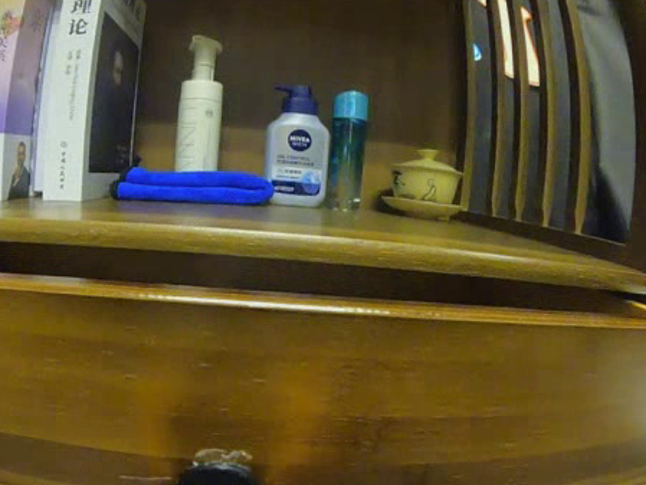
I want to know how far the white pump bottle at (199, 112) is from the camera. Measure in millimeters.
436
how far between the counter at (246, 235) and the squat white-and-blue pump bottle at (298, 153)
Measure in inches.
10.0
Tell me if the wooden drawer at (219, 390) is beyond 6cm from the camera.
Yes
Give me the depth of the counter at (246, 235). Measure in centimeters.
21.3
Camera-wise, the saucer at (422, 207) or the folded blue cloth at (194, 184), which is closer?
folded blue cloth
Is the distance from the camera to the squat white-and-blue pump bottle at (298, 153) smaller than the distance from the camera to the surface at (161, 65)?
Yes
